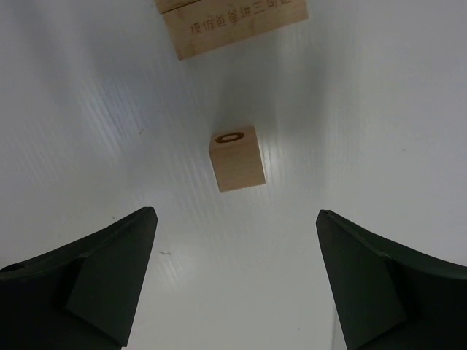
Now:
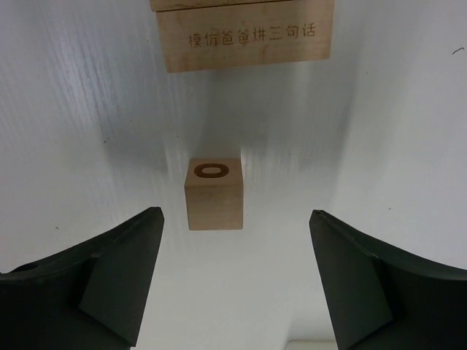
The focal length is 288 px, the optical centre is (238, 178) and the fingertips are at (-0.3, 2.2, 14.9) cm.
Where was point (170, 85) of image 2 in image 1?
[183, 72]
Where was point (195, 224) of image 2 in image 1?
[224, 186]
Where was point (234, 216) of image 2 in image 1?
[256, 172]
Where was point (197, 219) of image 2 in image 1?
[225, 181]
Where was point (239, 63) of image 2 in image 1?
[235, 39]
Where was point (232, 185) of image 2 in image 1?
[248, 143]
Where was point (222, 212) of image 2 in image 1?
[245, 170]
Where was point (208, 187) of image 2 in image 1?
[228, 149]
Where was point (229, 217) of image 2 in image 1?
[252, 174]
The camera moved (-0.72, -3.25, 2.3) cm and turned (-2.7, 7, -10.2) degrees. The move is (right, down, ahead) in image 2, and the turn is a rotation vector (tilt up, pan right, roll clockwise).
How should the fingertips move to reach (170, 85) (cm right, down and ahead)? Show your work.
Same point in image 1: (183, 72)
Lens distortion: small
With the camera's turn undone = (183, 72) rotated by (2.7, -7, 10.2) degrees = (166, 41)
Disparity in y = 41 - 85 = -44 px
Pixels from centre = 41 - 178 = -137 px
Depth = (focal length · move down - pixels from centre · move ahead) / disparity = (288 · (-3.25) - (-137) · 2.3) / (-44) = (-936 - (-315.1)) / (-44) = -620.9 / (-44) = 14.1 cm
Right of the camera = (x - centre x) · depth / focal length = (170 - 238) · 14.1 / 288 = -3.3 cm
Down from the camera = (y - centre y) · depth / focal length = (85 - 178) · 14.1 / 288 = -4.6 cm
From the fingertips = (right, down, depth) - fingertips = (-3.3, -4.6, 14.1) - (-0.3, 2.2, 14.9) = (-3.0, -6.8, -0.8) cm
Is that point where the fingertips would close? no
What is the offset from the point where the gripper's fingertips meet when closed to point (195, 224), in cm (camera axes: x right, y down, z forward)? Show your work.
Same point in image 1: (224, 186)
Lens distortion: small
With the camera's turn undone = (224, 186) rotated by (2.7, -7, 10.2) degrees = (189, 167)
Disparity in y = 167 - 224 = -57 px
Pixels from centre = 167 - 178 = -11 px
Depth = (focal length · move down - pixels from centre · move ahead) / disparity = (288 · (-3.25) - (-11) · 2.3) / (-57) = (-936 - (-25.3)) / (-57) = -910.7 / (-57) = 16.0 cm
Right of the camera = (x - centre x) · depth / focal length = (195 - 238) · 16.0 / 288 = -2.4 cm
Down from the camera = (y - centre y) · depth / focal length = (224 - 178) · 16.0 / 288 = 2.6 cm
From the fingertips = (right, down, depth) - fingertips = (-2.4, 2.6, 16.0) - (-0.3, 2.2, 14.9) = (-2.1, 0.4, 1.1) cm
Is that point where the fingertips would close? maybe
